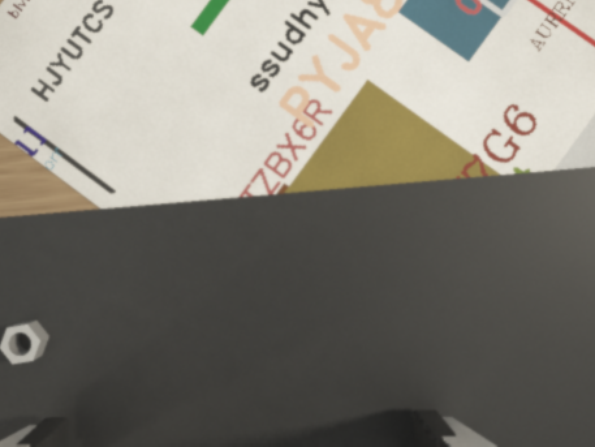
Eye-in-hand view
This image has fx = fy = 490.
closest to claw, the sheet of paper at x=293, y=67 or the nut = the nut
fingertips to the surface at x=141, y=245 = left: 28 mm, then up: 50 mm, then forward: 5 mm
tool-frame planar TCP move to the surface at x=82, y=1 = left: 45 mm, then up: 119 mm
remaining fingertip advance to the surface at x=82, y=1 = 7 mm
